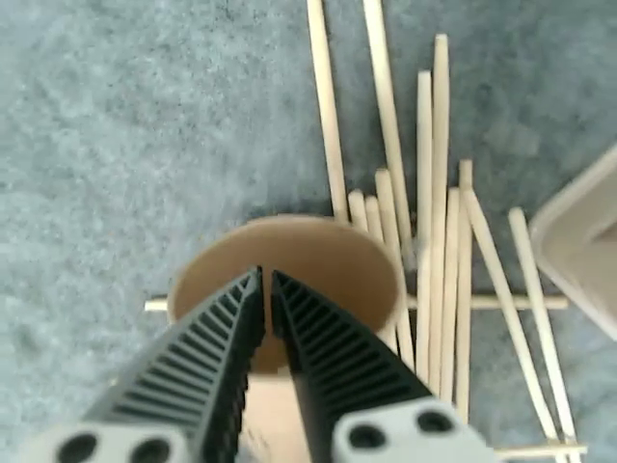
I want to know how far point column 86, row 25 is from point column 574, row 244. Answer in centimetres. 20.0 cm
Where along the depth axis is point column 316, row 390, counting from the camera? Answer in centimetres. 8.8 cm
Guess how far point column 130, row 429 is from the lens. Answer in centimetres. 7.2 cm
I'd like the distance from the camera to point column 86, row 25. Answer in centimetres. 14.4 cm
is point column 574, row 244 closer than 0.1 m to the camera no
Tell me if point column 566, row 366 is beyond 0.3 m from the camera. no
